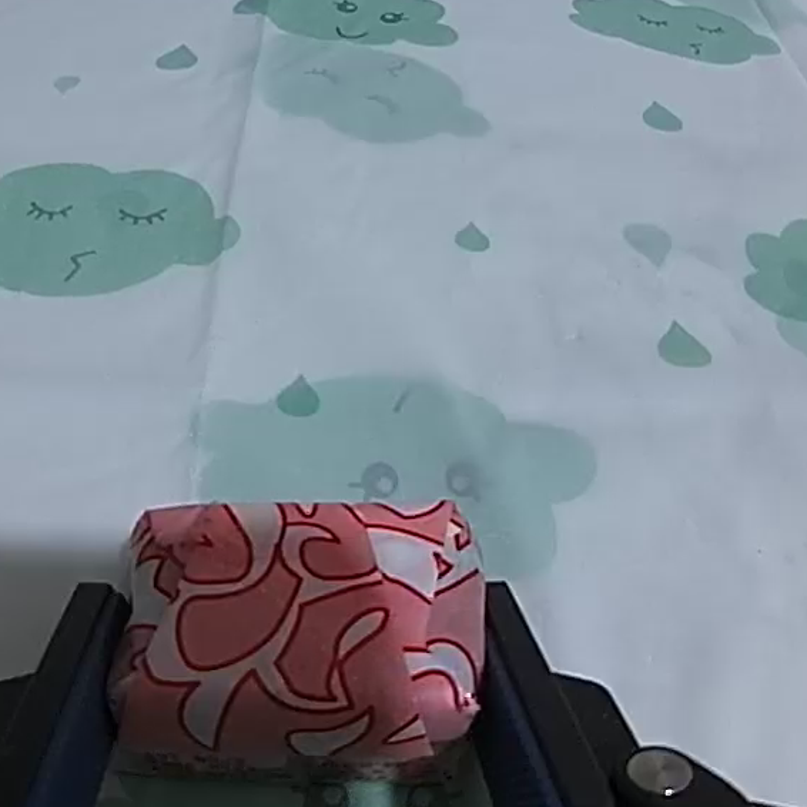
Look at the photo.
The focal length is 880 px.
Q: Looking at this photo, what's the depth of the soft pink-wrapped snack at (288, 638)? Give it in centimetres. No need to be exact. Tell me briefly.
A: The soft pink-wrapped snack at (288, 638) has a depth from the camera of 10 cm.
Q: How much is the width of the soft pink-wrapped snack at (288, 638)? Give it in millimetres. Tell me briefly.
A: The soft pink-wrapped snack at (288, 638) has a width of 43 mm.
